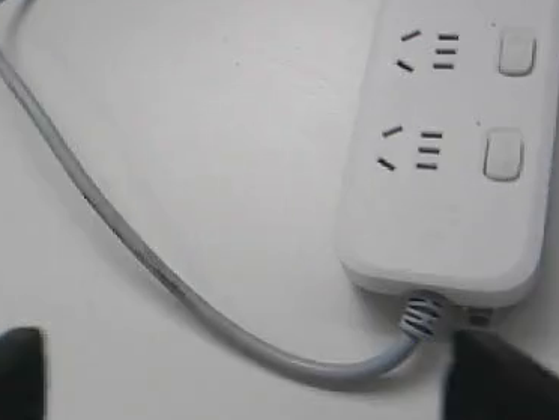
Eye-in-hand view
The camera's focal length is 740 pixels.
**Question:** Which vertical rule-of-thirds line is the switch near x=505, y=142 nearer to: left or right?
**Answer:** right

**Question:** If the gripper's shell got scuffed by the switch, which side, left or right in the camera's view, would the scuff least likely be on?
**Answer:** left

